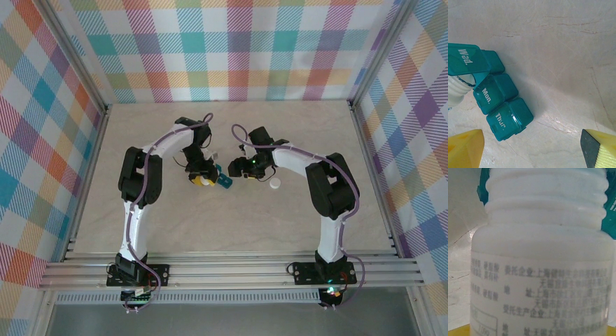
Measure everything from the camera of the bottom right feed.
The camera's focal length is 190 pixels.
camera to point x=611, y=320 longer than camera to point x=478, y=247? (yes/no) Yes
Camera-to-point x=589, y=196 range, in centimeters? 5.5 centimeters
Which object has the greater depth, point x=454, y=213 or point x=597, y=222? Point x=454, y=213
